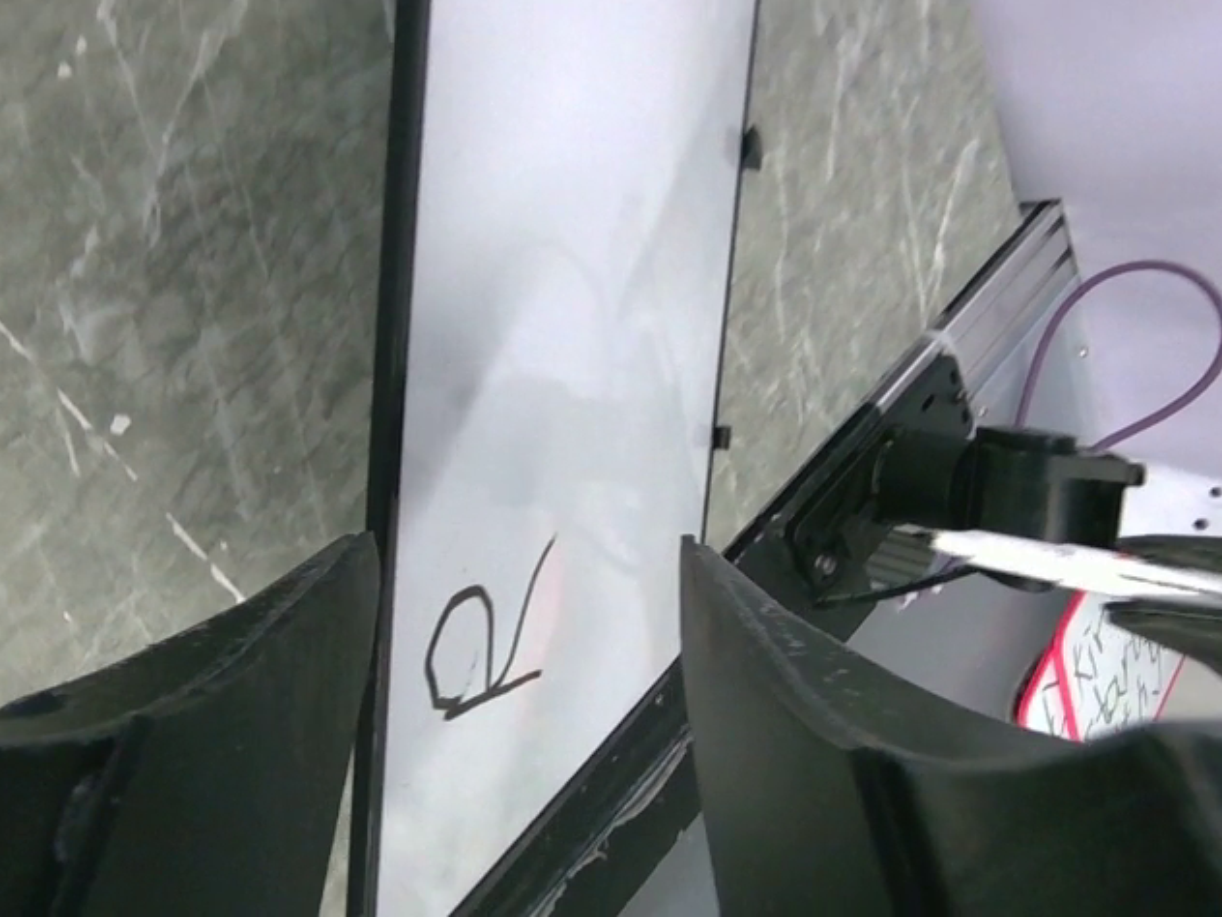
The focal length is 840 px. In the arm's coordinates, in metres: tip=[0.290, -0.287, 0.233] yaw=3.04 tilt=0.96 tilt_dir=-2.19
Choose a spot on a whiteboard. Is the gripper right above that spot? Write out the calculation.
Whiteboard: pixel (584, 95)
Going straight down, the gripper lands at: (423, 521)
Error right in the image ≈ 0.061 m
Error up in the image ≈ 0.109 m
Image right, in the arm's axes = (cos(yaw), sin(yaw)) = (cos(3.04), sin(3.04)) = (-0.995, 0.101)
Image up, in the arm's axes = (-sin(yaw), cos(yaw)) = (-0.101, -0.995)
Move = error right × image right + error up × image up = 0.061 × (-0.995, 0.101) + 0.109 × (-0.101, -0.995) = (-0.072, -0.102) m
Target = tip + move = (0.290, -0.287) + (-0.072, -0.102) = (0.218, -0.389) m
Distance to move = √((-0.072)² + (-0.102)²) = 0.125 m
Lined up (within 0.02 m)? 0.125 ≥ 0.02, so no
